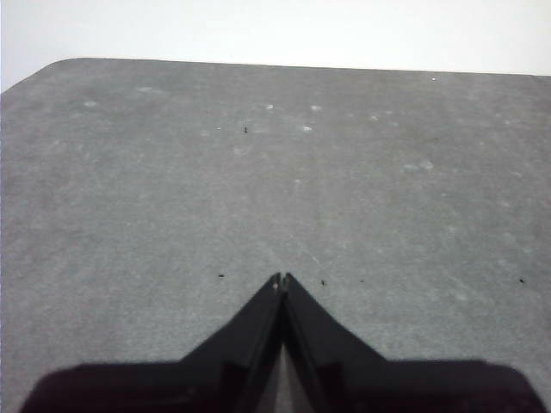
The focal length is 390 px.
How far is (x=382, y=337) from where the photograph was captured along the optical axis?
0.24 metres

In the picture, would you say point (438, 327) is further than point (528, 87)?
No

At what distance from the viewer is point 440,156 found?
440 mm

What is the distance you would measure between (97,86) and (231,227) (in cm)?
38.9

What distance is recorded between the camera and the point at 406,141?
0.47 m

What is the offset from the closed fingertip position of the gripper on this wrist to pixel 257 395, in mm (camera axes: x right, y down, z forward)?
(-5, 15, -46)

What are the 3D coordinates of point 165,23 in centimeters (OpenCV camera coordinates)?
(-19.6, -30.9, 66.0)

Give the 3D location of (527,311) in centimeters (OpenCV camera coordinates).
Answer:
(16.4, 7.0, 26.3)

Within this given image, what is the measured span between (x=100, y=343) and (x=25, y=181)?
0.21 meters

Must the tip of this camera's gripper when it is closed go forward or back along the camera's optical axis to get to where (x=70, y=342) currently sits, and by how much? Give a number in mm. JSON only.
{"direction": "forward", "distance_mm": 96}

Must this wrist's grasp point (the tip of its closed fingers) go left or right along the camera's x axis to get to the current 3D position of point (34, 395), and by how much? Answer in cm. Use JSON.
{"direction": "left", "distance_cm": 3.3}

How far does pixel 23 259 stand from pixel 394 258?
0.27 metres

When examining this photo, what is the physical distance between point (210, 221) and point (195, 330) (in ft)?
0.35

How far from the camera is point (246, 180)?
383 mm

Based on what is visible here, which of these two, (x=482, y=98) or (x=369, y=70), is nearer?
(x=482, y=98)

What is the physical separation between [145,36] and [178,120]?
278mm

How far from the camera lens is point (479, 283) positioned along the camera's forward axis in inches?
11.14

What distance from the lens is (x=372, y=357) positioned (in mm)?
80

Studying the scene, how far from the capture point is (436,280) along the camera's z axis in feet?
0.93

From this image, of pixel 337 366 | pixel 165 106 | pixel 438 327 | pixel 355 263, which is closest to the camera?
pixel 337 366

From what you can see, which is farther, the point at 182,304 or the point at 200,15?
the point at 200,15

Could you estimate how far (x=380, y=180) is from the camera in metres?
0.39

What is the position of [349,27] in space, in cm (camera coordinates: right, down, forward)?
(11.6, -30.6, 67.0)

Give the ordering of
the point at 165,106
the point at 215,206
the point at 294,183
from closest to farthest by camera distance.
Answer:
the point at 215,206
the point at 294,183
the point at 165,106

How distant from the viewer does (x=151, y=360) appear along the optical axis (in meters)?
0.22

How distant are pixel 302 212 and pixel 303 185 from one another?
44mm

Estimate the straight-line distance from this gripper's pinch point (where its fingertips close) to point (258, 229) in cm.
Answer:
18.9
